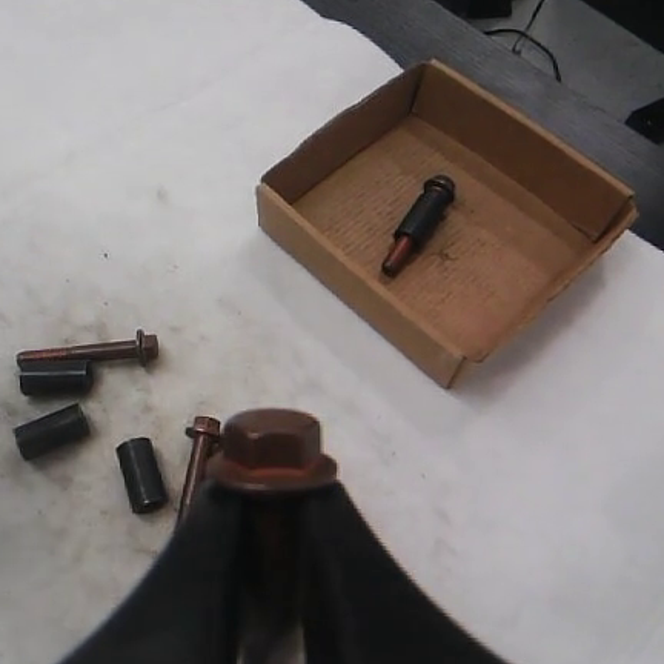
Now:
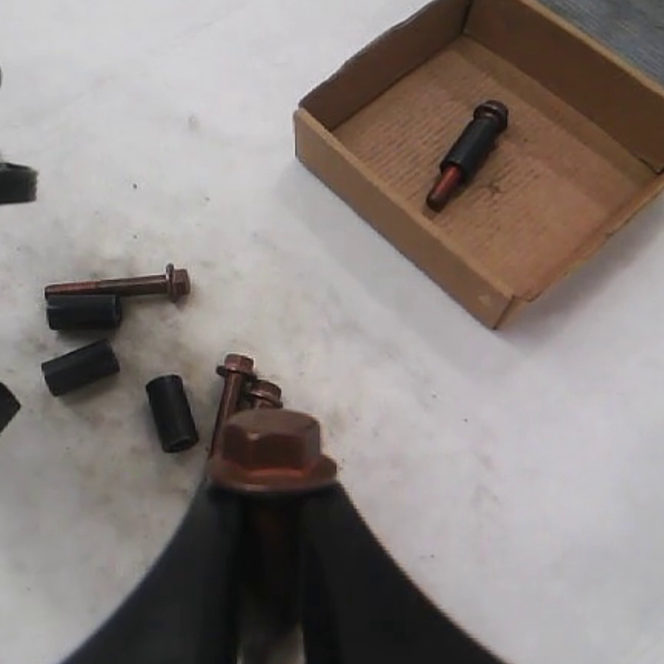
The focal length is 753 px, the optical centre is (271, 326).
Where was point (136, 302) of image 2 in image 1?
[106, 366]
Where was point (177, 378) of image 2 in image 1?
[147, 441]
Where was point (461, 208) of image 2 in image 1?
[414, 274]
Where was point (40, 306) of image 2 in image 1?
[13, 372]
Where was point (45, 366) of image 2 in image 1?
[17, 431]
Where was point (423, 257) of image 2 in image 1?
[380, 321]
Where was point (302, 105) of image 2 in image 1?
[263, 180]
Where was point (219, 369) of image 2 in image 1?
[187, 431]
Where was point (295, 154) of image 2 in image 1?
[258, 225]
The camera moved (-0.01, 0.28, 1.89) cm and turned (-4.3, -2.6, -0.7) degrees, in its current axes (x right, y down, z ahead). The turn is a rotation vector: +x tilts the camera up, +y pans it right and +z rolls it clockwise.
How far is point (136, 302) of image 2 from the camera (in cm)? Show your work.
In image 1: (106, 366)
Lens distortion: small
With the camera's turn undone = (106, 366) rotated by (4.3, 2.6, 0.7) degrees = (142, 308)
Disparity in x = 142 − 136 = 6 px, too small to triangulate
Depth ≈ 39.5 cm
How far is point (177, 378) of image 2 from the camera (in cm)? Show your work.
In image 1: (147, 441)
Lens distortion: small
With the camera's turn undone = (147, 441) rotated by (4.3, 2.6, 0.7) degrees = (182, 382)
Disparity in x = 182 − 177 = 5 px, too small to triangulate
Depth ≈ 36.5 cm
